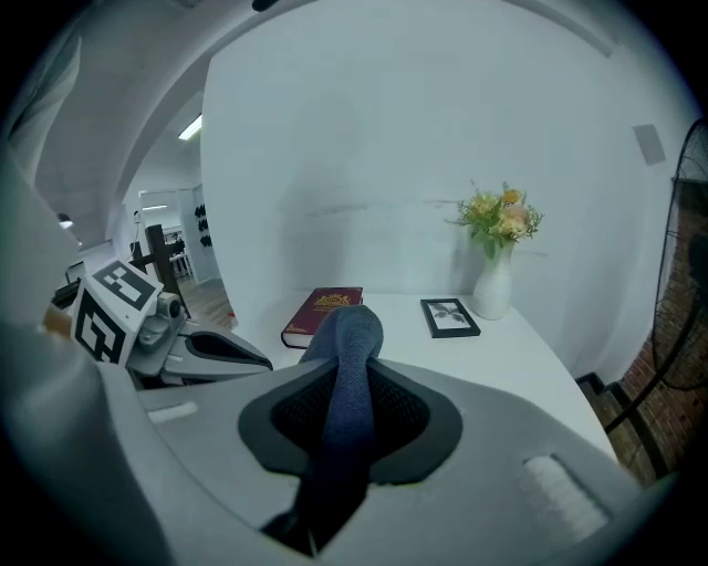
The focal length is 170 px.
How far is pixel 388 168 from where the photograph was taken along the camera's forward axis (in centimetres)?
41.8

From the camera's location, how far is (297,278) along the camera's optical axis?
61.6cm

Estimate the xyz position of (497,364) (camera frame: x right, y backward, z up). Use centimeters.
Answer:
(26.6, -23.3, -15.7)

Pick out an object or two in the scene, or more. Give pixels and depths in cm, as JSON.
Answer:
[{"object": "cloth", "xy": [352, 355], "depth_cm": 9.5}]

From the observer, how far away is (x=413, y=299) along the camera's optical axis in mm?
496

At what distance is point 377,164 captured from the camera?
1.378 feet

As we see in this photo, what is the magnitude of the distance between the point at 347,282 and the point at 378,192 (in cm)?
30.2

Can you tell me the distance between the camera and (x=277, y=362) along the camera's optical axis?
0.31 meters

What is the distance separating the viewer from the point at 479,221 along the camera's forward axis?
294 millimetres

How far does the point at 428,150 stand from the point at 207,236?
4556 mm

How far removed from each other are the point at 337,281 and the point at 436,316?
0.34 meters

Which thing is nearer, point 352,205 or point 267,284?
point 352,205

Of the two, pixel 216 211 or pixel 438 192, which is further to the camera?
pixel 216 211

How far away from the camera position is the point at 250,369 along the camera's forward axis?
0.14 m

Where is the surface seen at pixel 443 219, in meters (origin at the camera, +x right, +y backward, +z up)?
(0.257, -0.431, 0.172)

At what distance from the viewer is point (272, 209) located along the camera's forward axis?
0.54 meters

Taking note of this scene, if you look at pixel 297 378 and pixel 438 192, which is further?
pixel 438 192

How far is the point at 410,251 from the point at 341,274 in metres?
0.24
